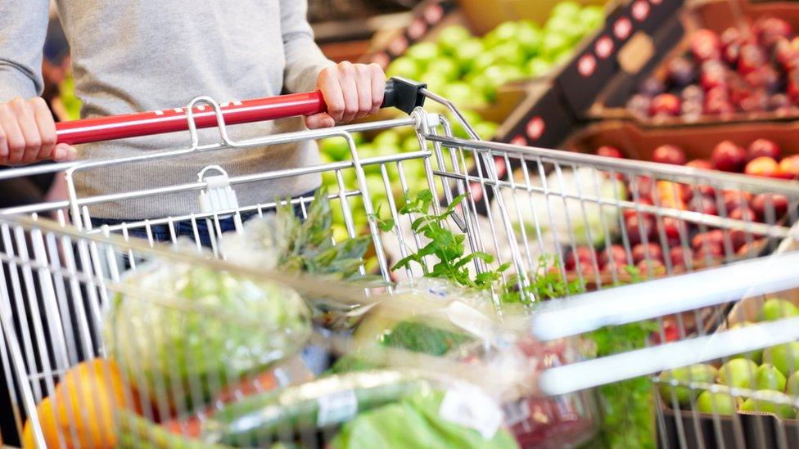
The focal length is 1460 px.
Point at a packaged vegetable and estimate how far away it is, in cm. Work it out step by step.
Location: (308, 406)
Opposite edges: (203, 433), (424, 379)
Size in the image = sqrt((424 - 203)**2 + (433 - 379)**2) = 228 px
Physical size ~ 20.6 cm
Depth = focal length * physical size / size in the image = 1460 * 20.6 / 228 = 131.9 cm
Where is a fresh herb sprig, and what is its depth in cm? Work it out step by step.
Location: (444, 245)
Opposite edges: (403, 206), (489, 288)
Size in the image = sqrt((489 - 403)**2 + (288 - 206)**2) = 119 px
Physical size ~ 14.9 cm
Depth = focal length * physical size / size in the image = 1460 * 14.9 / 119 = 182.8 cm
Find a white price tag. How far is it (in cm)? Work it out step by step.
Location: (471, 409)
Opposite edges: (445, 394), (499, 425)
Size in the image = sqrt((499 - 445)**2 + (425 - 394)**2) = 62 px
Physical size ~ 5.5 cm
Depth = focal length * physical size / size in the image = 1460 * 5.5 / 62 = 129.5 cm
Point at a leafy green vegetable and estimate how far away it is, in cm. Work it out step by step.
Location: (199, 330)
Opposite edges: (104, 334), (309, 321)
Size in the image = sqrt((309 - 104)**2 + (334 - 321)**2) = 205 px
Physical size ~ 19.3 cm
Depth = focal length * physical size / size in the image = 1460 * 19.3 / 205 = 137.5 cm
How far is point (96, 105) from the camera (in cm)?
208.3
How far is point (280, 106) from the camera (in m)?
1.867
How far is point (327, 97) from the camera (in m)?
1.909
